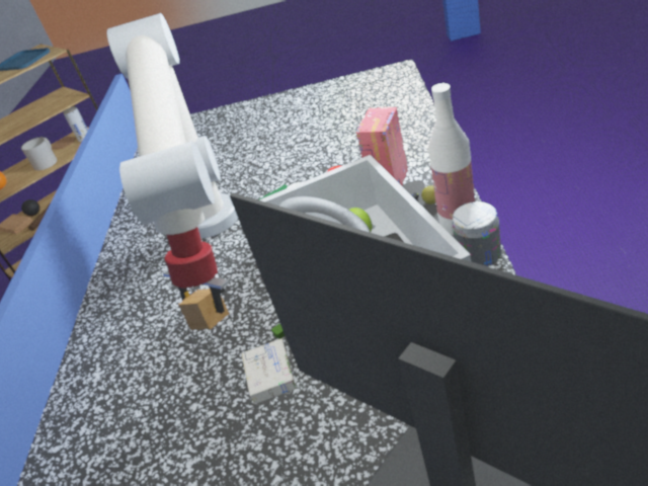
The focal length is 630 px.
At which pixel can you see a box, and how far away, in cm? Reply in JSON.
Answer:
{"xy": [268, 372], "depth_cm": 104.1}

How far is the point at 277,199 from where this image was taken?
50.40 inches

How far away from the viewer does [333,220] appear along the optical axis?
1.227 m

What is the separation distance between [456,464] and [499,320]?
0.255 meters

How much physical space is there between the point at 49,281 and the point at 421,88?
1.102m

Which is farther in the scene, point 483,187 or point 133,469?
point 483,187

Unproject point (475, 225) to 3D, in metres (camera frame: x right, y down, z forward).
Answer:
(0.266, -0.031, 1.091)

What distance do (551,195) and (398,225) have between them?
137.4 centimetres

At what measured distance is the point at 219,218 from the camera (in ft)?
4.676

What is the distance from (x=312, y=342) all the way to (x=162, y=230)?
1.025ft

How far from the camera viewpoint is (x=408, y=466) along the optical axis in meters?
0.862

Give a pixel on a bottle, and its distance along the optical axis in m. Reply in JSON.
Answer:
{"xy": [449, 160], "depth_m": 1.127}

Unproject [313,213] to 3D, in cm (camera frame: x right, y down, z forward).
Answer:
(-2.1, -5.9, 122.6)

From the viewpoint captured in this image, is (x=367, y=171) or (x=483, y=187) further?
(x=483, y=187)

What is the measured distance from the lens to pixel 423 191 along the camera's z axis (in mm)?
1317

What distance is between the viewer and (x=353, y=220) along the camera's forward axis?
1.233 meters

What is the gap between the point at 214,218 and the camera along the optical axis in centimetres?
143.0

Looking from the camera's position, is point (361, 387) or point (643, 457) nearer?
point (643, 457)

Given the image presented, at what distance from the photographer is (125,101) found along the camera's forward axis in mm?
1898

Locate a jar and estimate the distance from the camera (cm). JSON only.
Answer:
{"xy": [478, 232], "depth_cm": 109.1}
